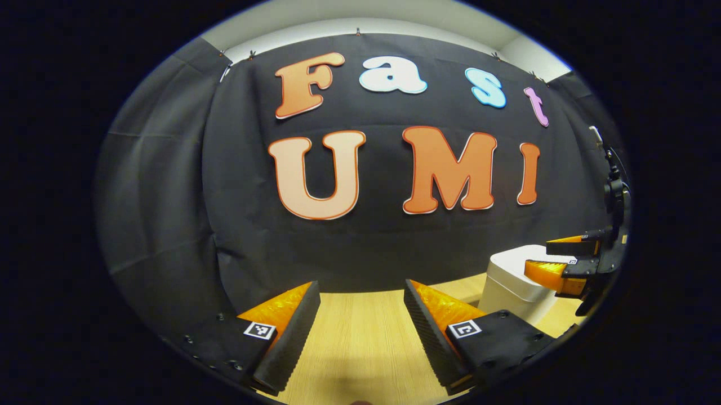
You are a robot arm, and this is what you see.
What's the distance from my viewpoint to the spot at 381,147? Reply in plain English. Estimated at 23.5 centimetres.
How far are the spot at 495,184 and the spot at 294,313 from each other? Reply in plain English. ~33.8 centimetres
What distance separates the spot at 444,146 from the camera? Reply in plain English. That's 23.2 centimetres.
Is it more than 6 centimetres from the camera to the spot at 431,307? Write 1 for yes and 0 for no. 1
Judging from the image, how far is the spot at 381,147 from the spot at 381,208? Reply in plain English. It's about 9.7 centimetres.
